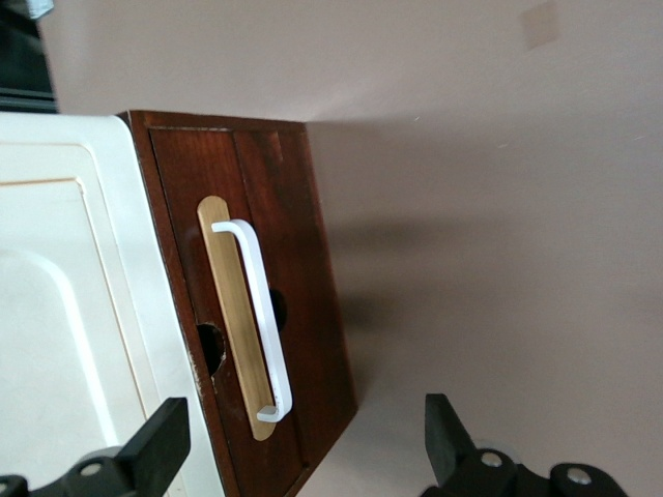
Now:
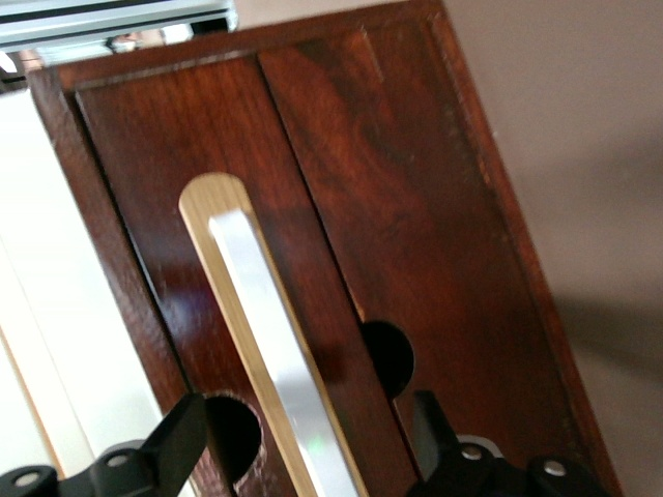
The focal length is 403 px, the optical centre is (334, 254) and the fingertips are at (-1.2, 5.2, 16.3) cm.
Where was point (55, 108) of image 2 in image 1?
[141, 137]
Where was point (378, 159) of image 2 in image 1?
[278, 204]
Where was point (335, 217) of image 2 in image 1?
[260, 231]
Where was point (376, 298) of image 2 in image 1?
[275, 277]
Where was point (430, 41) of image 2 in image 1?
[299, 146]
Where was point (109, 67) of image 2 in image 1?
[168, 120]
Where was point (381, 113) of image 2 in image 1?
[281, 179]
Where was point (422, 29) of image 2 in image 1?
[297, 139]
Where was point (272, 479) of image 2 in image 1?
[228, 374]
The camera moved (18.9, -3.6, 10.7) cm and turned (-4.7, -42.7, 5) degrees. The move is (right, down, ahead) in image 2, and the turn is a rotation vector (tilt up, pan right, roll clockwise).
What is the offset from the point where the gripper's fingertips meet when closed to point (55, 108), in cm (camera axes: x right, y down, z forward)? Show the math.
Match in image 1: (141, 137)
Lens distortion: small
With the camera's turn undone = (141, 137) rotated by (4.7, 42.7, -5) degrees = (446, 111)
Parallax in x = 446 - 55 = 391 px
Pixels from centre = 446 - 334 = 112 px
Depth = (focal length * move right - pixels from centre * move ahead) / parallax = (403 * 18.9 - 112 * 10.7) / 391 = (7616.7 - 1198.4) / 391 = 6418.3 / 391 = 16.4 cm
Right of the camera ≈ -11.5 cm
Down from the camera ≈ -6.0 cm
From the fingertips = (right, down, depth) - fingertips = (-11.5, -6.0, 16.4) - (-1.2, 5.2, 16.3) = (-10.3, -11.2, 0.1) cm
Is that point where the fingertips would close? no
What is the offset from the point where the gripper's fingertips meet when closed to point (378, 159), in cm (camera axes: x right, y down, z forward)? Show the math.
Match in image 1: (278, 204)
Lens distortion: small
With the camera's turn undone = (278, 204) rotated by (4.7, 42.7, -5) degrees = (608, 145)
Parallax in x = 608 - 378 = 230 px
Pixels from centre = 608 - 334 = 274 px
Depth = (focal length * move right - pixels from centre * move ahead) / parallax = (403 * 18.9 - 274 * 10.7) / 230 = (7616.7 - 2931.8) / 230 = 4684.9 / 230 = 20.4 cm
Right of the camera = (x - centre x) * depth / focal length = (378 - 334) * 20.4 / 403 = 2.2 cm
Down from the camera = (y - centre y) * depth / focal length = (159 - 254) * 20.4 / 403 = -4.8 cm
From the fingertips = (right, down, depth) - fingertips = (2.2, -4.8, 20.4) - (-1.2, 5.2, 16.3) = (3.4, -10.0, 4.1) cm
Is that point where the fingertips would close? no
